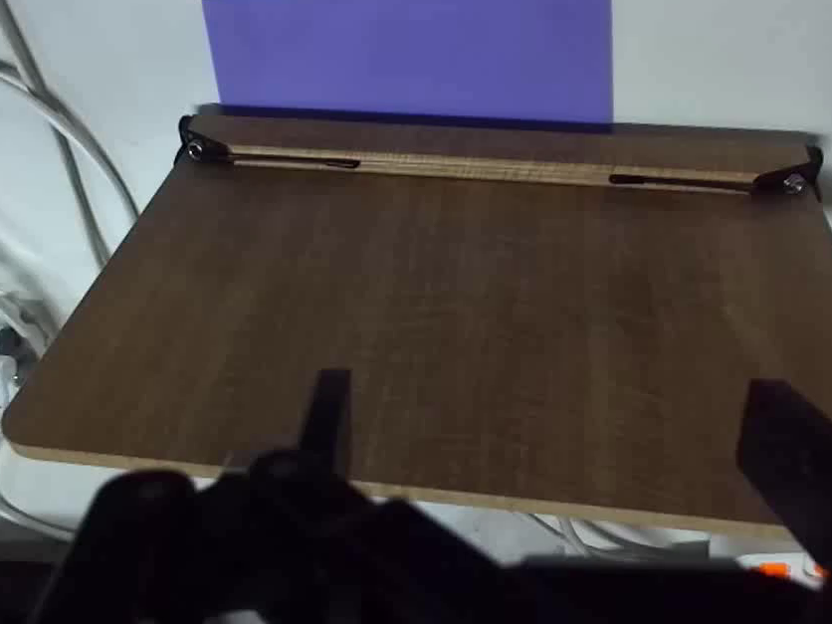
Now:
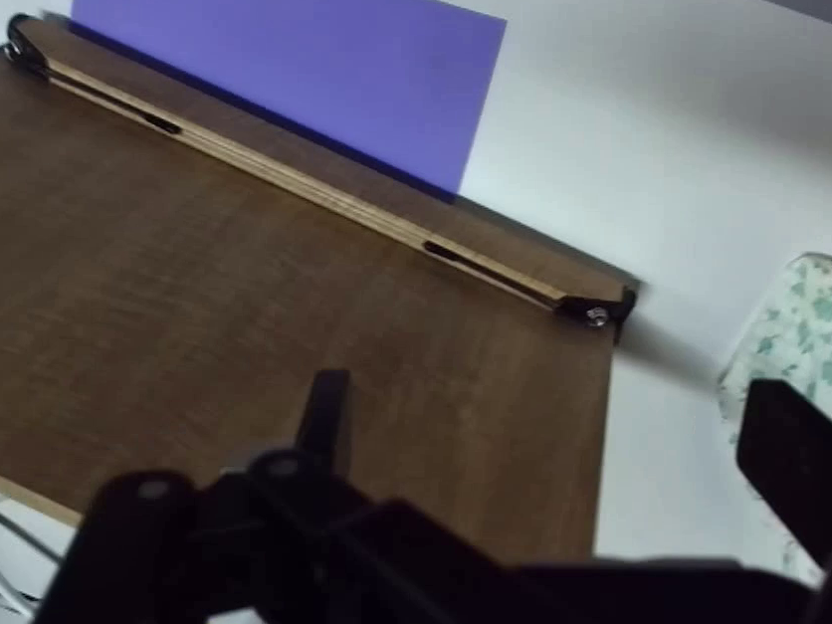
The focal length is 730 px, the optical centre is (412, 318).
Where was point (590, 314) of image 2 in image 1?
[788, 184]
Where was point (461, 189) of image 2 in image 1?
[614, 117]
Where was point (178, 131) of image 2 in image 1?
[357, 164]
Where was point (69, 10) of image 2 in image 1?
[217, 96]
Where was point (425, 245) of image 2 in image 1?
[611, 179]
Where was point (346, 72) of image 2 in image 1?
[477, 52]
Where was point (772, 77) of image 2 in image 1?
out of view
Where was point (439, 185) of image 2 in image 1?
[594, 121]
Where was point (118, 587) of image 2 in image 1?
on the gripper
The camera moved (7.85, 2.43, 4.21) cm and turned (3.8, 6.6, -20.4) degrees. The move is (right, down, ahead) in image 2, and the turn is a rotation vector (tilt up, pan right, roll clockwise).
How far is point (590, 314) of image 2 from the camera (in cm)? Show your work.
Match in image 1: (788, 184)
Lens distortion: small
Corrected for the turn = (788, 184) rotated by (-3.8, -6.6, 20.4) degrees = (700, 355)
Shift in x = 700 - 590 = 110 px
Pixels from centre = 700 - 412 = 288 px
Depth = (focal length × move right - pixels from centre × move ahead) / shift = (730 × 7.85 - 288 × 4.21) / 110 = (5730.5 - 1212.48) / 110 = 4518.02 / 110 = 41.1 cm
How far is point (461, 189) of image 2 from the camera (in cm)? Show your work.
Match in image 1: (614, 117)
Lens distortion: small
Corrected for the turn = (614, 117) rotated by (-3.8, -6.6, 20.4) degrees = (572, 237)
Shift in x = 572 - 461 = 111 px
Pixels from centre = 572 - 412 = 160 px
Depth = (focal length × move right - pixels from centre × move ahead) / shift = (730 × 7.85 - 160 × 4.21) / 111 = (5730.5 - 673.6) / 111 = 5056.9 / 111 = 45.6 cm
